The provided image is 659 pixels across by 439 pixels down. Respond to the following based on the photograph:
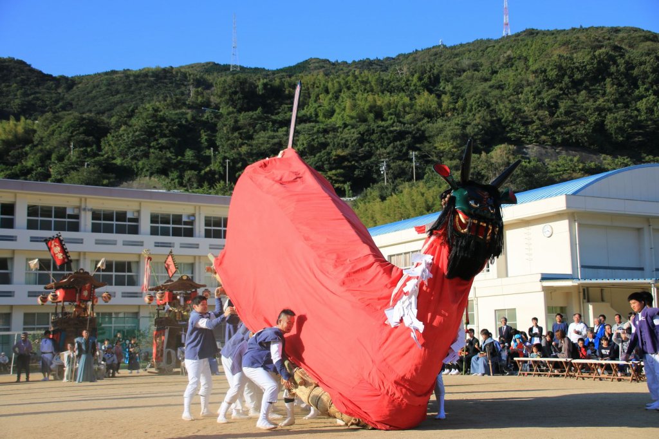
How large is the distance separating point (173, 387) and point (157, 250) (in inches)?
1033

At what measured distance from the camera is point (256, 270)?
10.7 m

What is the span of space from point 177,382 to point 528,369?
1084 centimetres

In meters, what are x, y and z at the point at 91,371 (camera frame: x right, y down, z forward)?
(-8.04, 5.14, 21.77)

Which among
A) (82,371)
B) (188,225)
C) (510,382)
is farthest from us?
(188,225)

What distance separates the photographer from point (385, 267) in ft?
28.8

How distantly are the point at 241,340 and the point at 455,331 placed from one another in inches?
148

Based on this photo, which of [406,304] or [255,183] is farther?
[255,183]

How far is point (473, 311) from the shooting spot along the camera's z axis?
3003cm

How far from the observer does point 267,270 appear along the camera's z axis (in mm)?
10359

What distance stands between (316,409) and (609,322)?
784 inches

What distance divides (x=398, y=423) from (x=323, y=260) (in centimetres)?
245

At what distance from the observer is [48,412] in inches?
474

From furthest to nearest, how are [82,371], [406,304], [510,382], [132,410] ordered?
[82,371]
[510,382]
[132,410]
[406,304]

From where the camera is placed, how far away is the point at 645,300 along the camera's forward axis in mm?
10750

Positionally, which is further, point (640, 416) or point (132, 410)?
point (132, 410)

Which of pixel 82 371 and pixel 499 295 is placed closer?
pixel 82 371

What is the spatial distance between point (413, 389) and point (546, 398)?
5.39 metres

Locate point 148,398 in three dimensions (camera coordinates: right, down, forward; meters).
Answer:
(-4.04, 4.00, 14.41)

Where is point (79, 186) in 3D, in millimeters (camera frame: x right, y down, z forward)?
(-16147, -2140, 41594)

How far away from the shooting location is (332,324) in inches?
337

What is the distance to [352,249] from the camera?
30.3ft

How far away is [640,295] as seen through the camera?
35.6 ft
